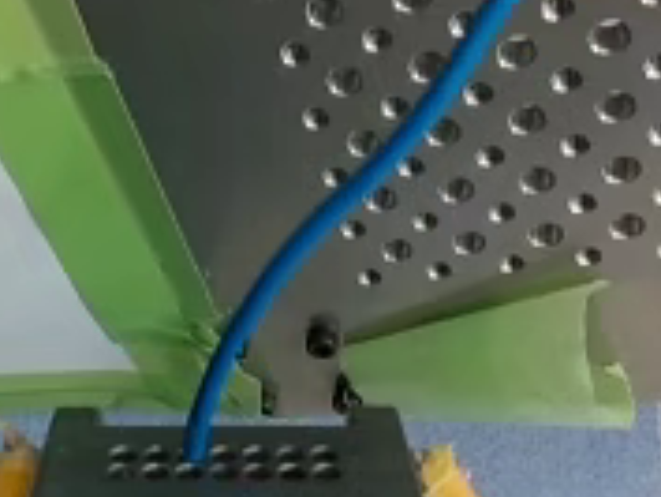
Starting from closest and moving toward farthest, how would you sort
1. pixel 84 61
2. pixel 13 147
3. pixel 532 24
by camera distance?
pixel 532 24
pixel 84 61
pixel 13 147

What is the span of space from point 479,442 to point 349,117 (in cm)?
19.2

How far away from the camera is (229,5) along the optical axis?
0.271 meters

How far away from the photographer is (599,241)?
316 millimetres

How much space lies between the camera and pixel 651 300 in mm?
331

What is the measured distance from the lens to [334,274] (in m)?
0.336

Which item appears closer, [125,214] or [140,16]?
[140,16]

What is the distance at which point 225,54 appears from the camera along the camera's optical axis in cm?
28.1

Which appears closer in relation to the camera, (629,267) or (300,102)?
(300,102)

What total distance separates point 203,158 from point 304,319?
0.071 m

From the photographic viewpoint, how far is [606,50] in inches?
10.70

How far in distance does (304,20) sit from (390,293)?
0.099 metres

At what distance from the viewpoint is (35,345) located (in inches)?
15.27

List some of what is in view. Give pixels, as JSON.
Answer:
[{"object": "blue cable", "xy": [379, 181]}]

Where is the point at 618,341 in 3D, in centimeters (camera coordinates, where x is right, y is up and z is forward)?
(8.5, -2.8, 34.6)

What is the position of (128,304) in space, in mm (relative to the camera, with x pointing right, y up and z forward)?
(-65, -18, 359)

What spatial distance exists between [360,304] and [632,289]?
0.254 feet

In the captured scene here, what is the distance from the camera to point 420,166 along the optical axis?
30.6 cm
